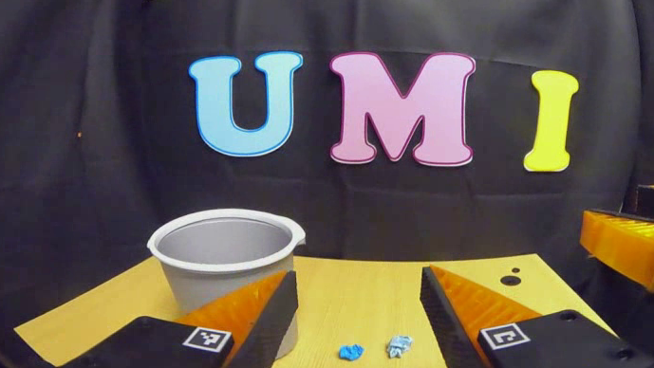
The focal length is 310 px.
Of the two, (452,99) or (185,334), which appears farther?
(452,99)

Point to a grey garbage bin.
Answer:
(227, 257)

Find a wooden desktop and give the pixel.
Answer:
(354, 295)

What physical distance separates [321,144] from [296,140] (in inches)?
2.10

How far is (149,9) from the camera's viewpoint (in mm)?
588

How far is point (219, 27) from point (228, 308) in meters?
0.693

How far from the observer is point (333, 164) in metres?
0.629

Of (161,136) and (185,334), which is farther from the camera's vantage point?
(161,136)

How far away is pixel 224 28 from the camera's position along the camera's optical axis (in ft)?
1.906

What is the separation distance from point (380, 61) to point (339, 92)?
10.9 cm

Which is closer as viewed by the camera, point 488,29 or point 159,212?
point 488,29

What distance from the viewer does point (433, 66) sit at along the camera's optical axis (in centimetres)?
52.7

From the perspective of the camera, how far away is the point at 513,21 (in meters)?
0.467

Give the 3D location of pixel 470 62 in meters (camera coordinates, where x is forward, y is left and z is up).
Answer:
(0.511, -0.286, 0.271)

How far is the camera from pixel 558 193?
57.0 centimetres

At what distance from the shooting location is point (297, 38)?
56.2 centimetres

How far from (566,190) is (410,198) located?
39.8 centimetres

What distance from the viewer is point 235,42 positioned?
1.907 ft

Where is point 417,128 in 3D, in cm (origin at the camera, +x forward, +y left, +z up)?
(57.3, -17.9, 12.3)
